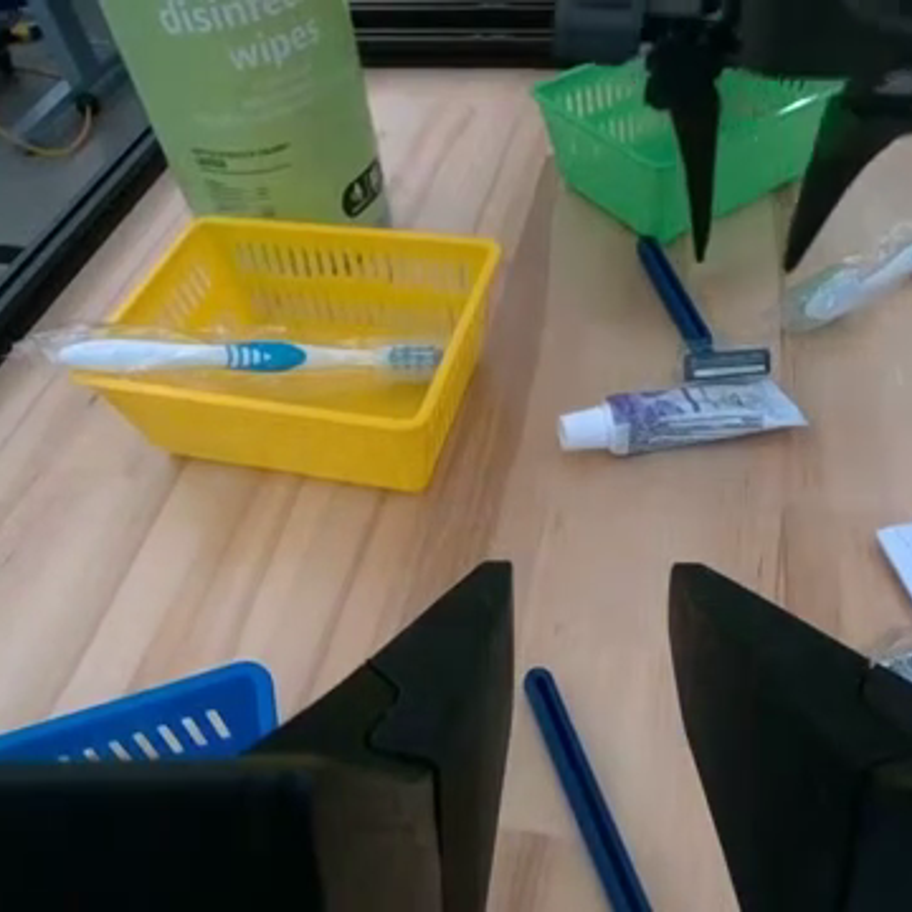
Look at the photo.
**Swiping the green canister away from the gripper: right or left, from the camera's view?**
left

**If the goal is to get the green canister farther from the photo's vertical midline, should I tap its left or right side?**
right

